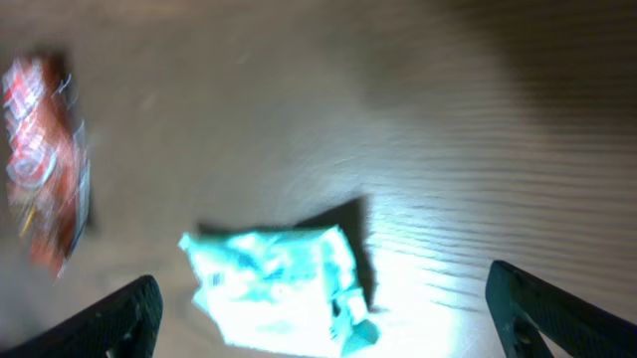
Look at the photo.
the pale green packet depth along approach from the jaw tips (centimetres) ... 7.7
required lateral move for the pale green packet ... left
